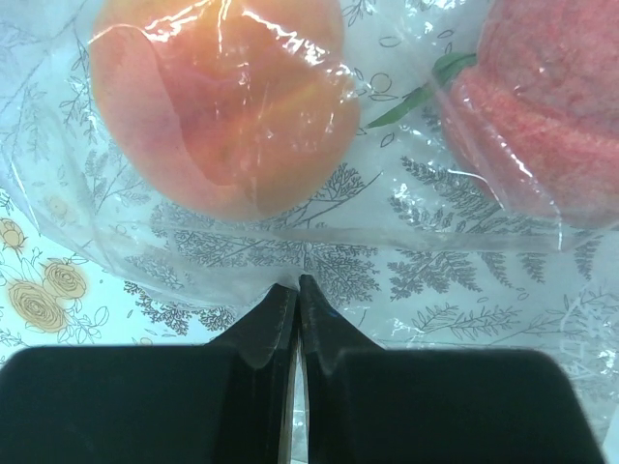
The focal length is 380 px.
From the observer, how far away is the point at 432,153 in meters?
0.147

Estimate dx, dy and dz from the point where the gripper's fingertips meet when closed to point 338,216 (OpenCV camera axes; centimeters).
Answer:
(1.8, -2.7, 2.0)

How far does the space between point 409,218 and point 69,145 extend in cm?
16.3

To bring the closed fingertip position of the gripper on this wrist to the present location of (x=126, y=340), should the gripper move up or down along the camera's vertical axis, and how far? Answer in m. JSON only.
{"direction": "down", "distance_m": 0.050}

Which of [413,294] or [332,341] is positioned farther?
[413,294]

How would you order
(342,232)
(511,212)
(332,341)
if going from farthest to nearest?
(342,232), (511,212), (332,341)

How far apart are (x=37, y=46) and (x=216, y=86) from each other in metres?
0.085

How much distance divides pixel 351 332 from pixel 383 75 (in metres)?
0.097

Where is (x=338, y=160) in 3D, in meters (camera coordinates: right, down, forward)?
(0.015, -0.030, 0.155)

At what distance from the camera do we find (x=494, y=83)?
0.118m

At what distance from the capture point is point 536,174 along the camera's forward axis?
0.123 metres

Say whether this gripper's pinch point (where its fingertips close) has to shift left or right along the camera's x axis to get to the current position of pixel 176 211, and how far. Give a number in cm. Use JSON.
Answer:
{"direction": "left", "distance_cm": 6.0}

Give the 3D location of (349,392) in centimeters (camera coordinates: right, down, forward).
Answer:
(0.4, 1.3, 3.2)

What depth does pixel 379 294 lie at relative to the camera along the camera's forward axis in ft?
0.607

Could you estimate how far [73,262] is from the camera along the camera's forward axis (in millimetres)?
219

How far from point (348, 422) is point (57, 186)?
0.212m

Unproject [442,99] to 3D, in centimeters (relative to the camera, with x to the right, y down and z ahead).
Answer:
(5.1, -5.0, 13.7)

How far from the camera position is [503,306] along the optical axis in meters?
0.174

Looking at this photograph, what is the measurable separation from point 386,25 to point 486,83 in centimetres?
3.9

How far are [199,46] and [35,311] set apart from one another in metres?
0.215

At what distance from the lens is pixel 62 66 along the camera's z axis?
16.1cm

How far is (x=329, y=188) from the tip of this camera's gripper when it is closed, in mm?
43

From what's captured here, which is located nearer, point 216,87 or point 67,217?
point 216,87

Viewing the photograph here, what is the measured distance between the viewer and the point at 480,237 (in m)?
0.160

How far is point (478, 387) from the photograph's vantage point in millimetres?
31

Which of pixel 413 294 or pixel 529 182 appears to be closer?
pixel 529 182

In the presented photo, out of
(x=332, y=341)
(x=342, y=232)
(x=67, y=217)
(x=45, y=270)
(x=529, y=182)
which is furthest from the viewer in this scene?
(x=45, y=270)
